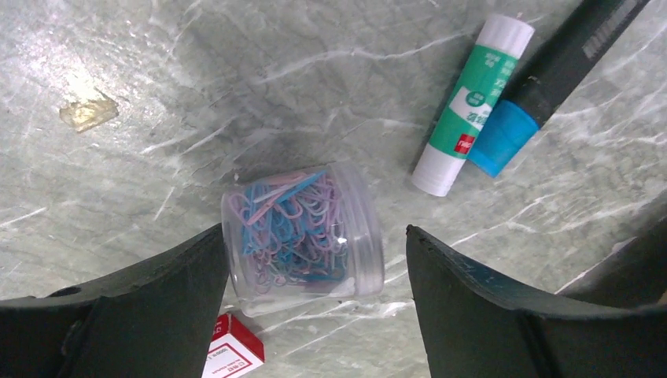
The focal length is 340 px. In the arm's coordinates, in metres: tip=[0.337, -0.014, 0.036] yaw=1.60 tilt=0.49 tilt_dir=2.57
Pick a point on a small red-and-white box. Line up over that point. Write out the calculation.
Small red-and-white box: at (234, 358)
Spot straight below the gripper: (318, 231)
Error right in the image ≈ -0.047 m
Error up in the image ≈ -0.093 m
Image right, in the arm's axes = (cos(yaw), sin(yaw)) = (cos(1.60), sin(1.60)) = (-0.029, 1.000)
Image up, in the arm's axes = (-sin(yaw), cos(yaw)) = (-1.000, -0.029)
Move = error right · image right + error up · image up = -0.047 · (-0.029, 1.000) + (-0.093) · (-1.000, -0.029) = (0.094, -0.044) m
New position = tip + move = (0.337, -0.014) + (0.094, -0.044) = (0.431, -0.058) m
Distance to move = √(0.094² + (-0.044)²) = 0.104 m
Lined up before moving (within 0.02 m)? 0.104 ≥ 0.02, so no
